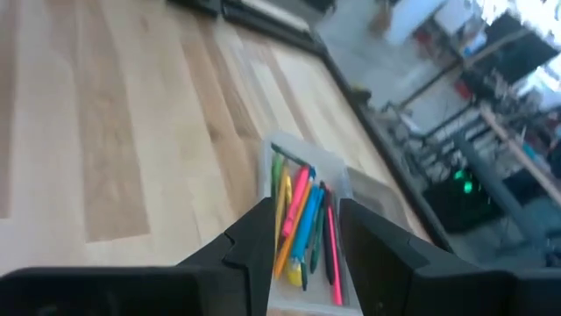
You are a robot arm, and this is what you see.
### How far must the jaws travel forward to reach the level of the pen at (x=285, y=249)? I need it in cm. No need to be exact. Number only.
14

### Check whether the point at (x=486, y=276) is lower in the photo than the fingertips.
yes

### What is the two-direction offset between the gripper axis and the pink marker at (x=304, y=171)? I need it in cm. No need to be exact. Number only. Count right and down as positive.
(2, 10)

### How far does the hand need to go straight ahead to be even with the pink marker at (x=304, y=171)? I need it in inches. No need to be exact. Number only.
10

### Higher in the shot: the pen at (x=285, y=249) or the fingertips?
the fingertips

